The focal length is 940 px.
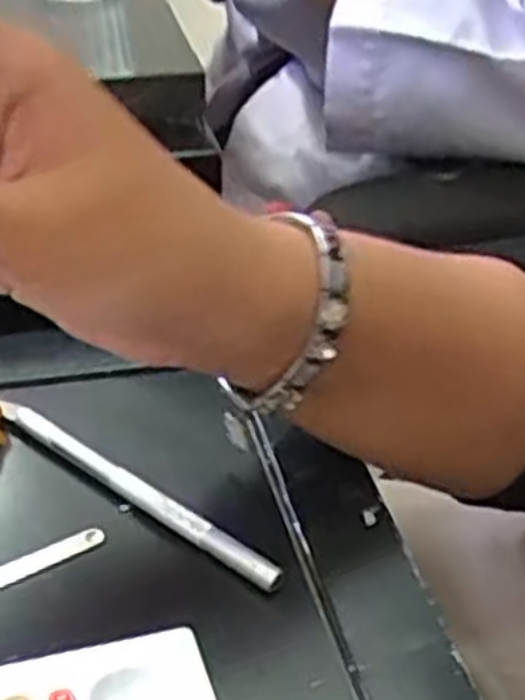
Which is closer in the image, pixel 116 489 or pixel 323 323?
pixel 323 323

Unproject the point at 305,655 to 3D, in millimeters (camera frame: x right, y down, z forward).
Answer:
(16, 109, 328)

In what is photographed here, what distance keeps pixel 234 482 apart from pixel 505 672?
0.456 feet

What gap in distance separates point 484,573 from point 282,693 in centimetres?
11.2

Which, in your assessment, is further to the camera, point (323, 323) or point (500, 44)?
point (500, 44)

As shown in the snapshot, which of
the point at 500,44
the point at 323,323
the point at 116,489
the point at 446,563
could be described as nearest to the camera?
the point at 323,323

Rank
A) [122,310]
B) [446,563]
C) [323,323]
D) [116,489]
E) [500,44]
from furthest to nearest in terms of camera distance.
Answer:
[500,44] → [446,563] → [116,489] → [323,323] → [122,310]

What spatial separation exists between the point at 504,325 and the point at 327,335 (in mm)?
70

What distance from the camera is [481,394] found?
305 millimetres

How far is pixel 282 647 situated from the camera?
12.85 inches

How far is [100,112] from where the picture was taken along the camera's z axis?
0.763 ft

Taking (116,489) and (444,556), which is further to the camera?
(444,556)

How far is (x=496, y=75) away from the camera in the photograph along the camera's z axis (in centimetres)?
56.9

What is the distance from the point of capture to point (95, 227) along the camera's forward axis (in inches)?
8.92

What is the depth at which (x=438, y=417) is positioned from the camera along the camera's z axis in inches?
12.06

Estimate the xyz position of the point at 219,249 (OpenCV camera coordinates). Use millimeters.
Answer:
(-11, -25, 244)

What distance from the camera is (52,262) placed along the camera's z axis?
0.228 metres

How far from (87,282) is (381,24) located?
1.327 feet

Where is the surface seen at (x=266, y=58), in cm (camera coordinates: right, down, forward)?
(0.1, -22.9, 80.5)

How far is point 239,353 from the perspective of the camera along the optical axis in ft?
0.896

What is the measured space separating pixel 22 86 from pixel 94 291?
0.050m

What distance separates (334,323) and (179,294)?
51 millimetres

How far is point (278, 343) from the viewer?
0.889ft
